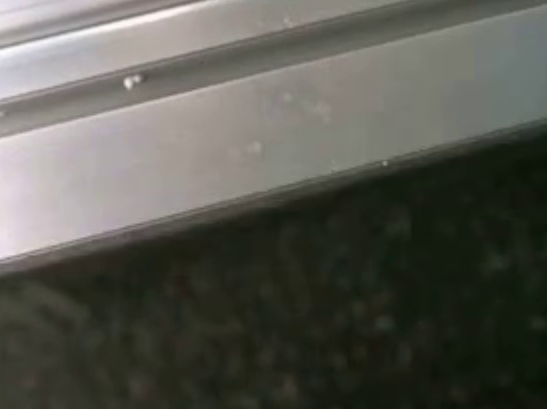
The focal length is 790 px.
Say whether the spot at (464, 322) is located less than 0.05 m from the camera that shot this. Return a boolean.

true

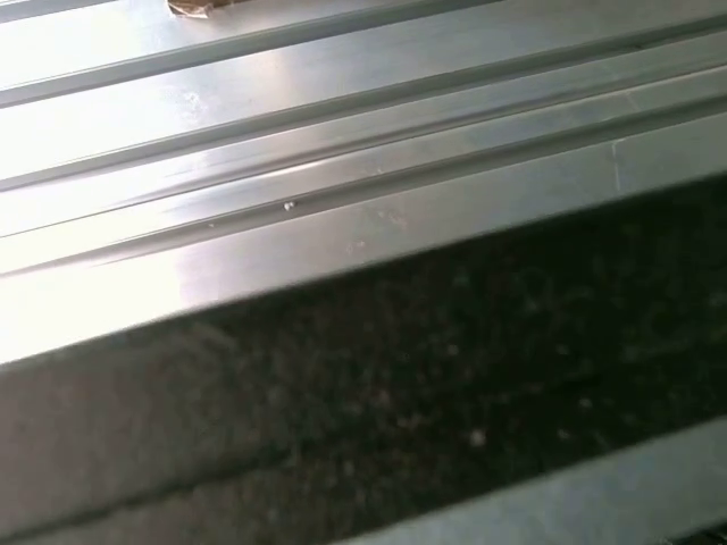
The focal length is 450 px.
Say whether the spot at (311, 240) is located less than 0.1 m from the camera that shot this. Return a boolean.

false

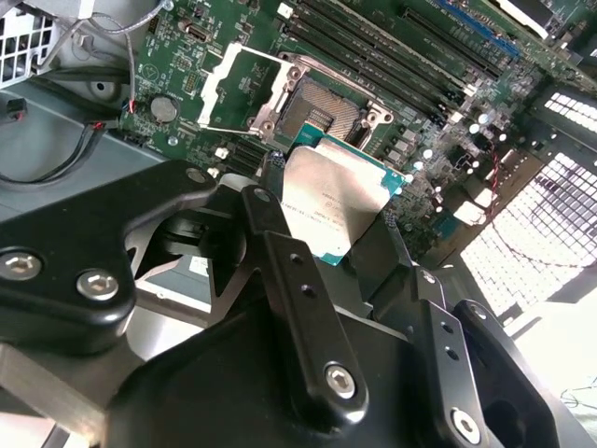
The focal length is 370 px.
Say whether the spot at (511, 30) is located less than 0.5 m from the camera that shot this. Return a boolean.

true

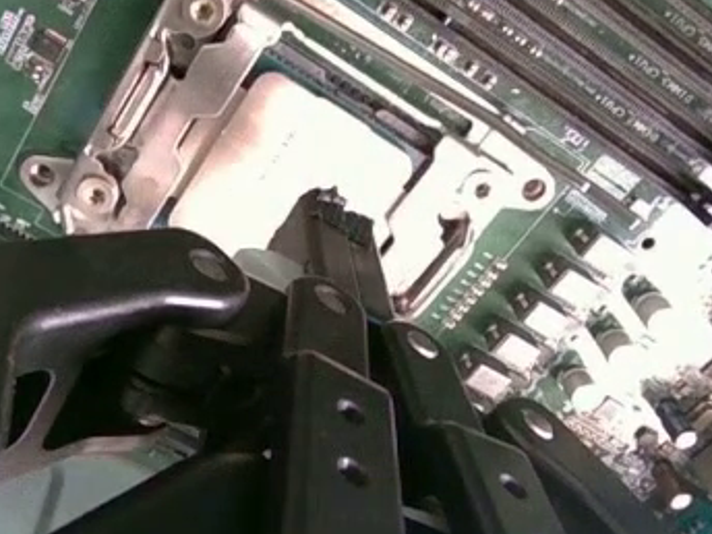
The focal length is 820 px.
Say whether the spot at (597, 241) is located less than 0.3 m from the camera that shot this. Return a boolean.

true

